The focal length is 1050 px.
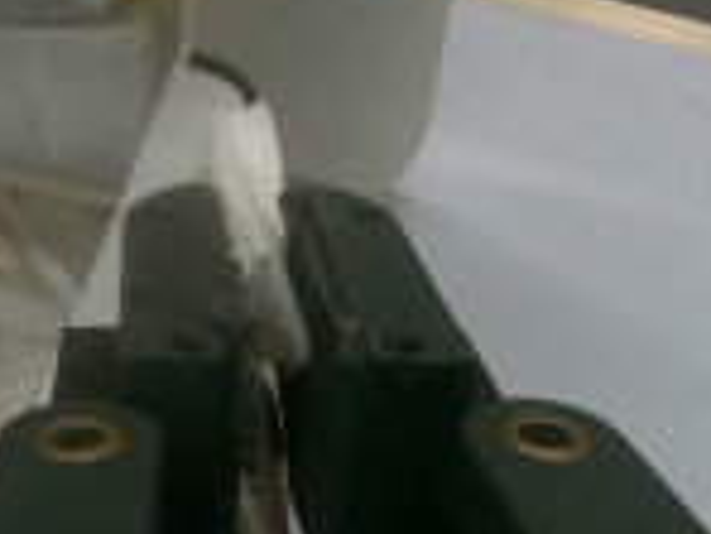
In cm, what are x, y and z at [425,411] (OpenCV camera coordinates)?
(0.5, 1.0, 7.9)

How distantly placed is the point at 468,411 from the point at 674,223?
294 millimetres

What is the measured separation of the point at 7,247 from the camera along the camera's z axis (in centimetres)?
22.5

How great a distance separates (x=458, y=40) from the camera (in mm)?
424

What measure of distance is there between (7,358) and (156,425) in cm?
13.1

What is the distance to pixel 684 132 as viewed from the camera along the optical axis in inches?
15.53

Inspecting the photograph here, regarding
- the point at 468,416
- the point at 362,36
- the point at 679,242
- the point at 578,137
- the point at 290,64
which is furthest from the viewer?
the point at 578,137

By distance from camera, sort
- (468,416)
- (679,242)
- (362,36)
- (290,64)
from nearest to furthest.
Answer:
(468,416) < (290,64) < (362,36) < (679,242)

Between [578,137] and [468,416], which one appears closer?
[468,416]

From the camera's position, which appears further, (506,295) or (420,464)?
(506,295)

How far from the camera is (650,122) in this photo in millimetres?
397

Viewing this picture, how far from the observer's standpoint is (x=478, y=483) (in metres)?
0.071

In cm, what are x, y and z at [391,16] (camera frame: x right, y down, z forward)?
(0.8, -5.9, 25.1)

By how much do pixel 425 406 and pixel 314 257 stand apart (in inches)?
0.82

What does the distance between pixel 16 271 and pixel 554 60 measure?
262mm

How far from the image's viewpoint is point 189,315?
8.2 cm

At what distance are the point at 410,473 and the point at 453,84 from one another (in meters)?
0.333

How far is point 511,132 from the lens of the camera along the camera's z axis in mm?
383

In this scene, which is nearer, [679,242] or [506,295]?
[506,295]

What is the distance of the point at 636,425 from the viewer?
0.295m

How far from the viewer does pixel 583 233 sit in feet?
1.140

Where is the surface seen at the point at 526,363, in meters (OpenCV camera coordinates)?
(0.045, 0.026, 0.305)
